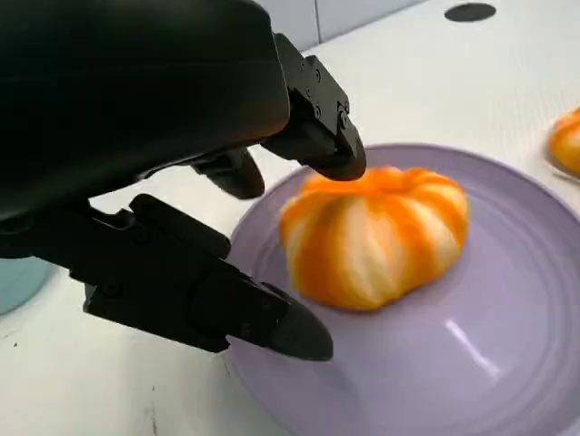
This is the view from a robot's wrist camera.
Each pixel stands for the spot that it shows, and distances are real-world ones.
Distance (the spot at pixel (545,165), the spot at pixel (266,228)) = 7.9 inches
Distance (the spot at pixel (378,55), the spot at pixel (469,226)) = 10.3 inches
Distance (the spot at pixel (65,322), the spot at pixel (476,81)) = 15.4 inches
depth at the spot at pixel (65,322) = 9.5 inches
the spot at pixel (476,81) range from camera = 12.9 inches
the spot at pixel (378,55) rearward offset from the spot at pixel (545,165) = 6.0 inches
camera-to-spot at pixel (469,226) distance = 8.7 inches
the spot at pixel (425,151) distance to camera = 9.8 inches
